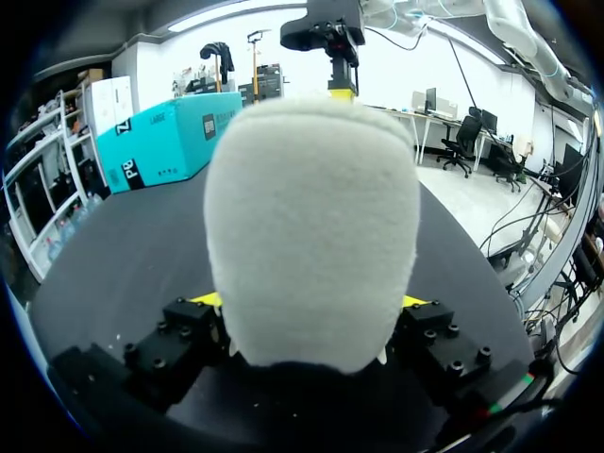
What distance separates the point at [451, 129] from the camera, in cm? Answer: 241.0 centimetres
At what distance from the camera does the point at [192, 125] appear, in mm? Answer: 306 millimetres
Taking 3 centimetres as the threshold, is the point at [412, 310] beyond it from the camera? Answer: yes
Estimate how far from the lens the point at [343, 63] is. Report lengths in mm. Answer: 173 millimetres
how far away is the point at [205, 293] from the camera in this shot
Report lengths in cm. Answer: 13.3 centimetres
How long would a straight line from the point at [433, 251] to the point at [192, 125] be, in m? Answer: 0.428 metres
